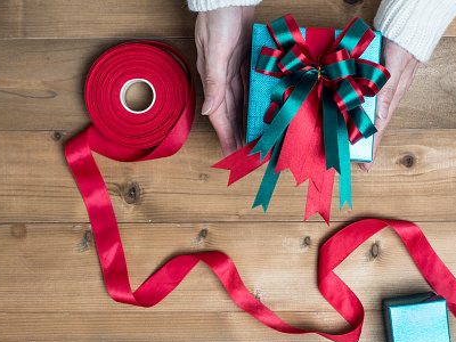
**Question:** Depth to the cardboard spool core, please.
**Answer:** around 645 mm

**Question:** Depth to the curled red ribbon, please.
**Answer:** around 625 mm

**Question:** Depth to the red and green bow, please.
**Answer:** around 519 mm

**Question:** Depth to the spot at pixel (441, 187), please.
**Answer:** around 658 mm

**Question:** Depth to the spot at pixel (129, 32), please.
**Answer:** around 656 mm

**Question:** Depth to the spot at pixel (83, 167), please.
**Answer:** around 650 mm

**Question:** Can you tell how far the spot at pixel (13, 40) is from the camera?
**Answer:** around 659 mm

